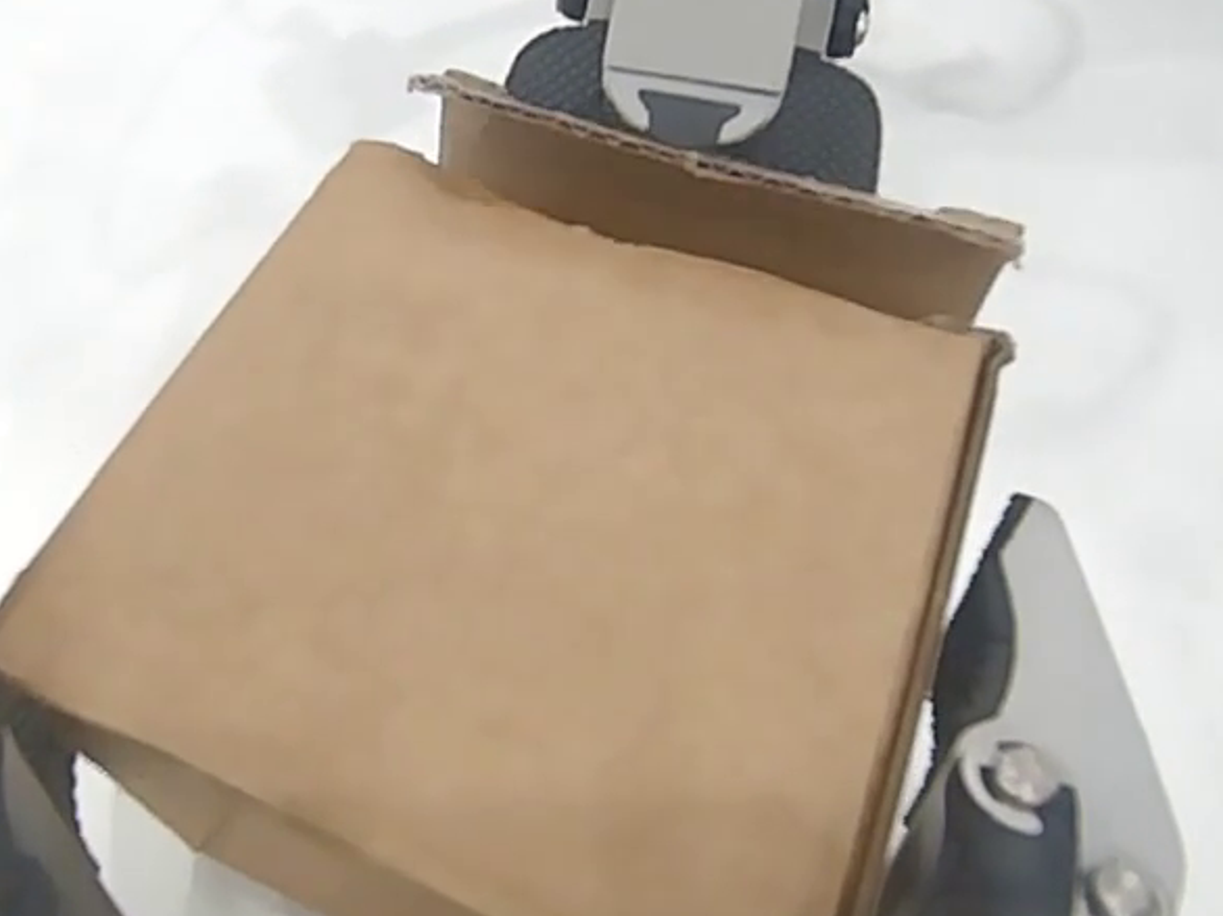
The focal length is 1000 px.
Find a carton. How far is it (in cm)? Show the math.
Location: (549, 424)
Opposite edges: (113, 450), (927, 671)
Size in pixels = √((927 − 113)² + (671 − 450)²) = 843 px
True size ≈ 8.5 cm
Depth = focal length × true size / size in pixels = 1000 × 8.5 / 843 = 10.1 cm
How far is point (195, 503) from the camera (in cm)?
10.1
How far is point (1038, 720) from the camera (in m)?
0.091
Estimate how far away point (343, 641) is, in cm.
9.3
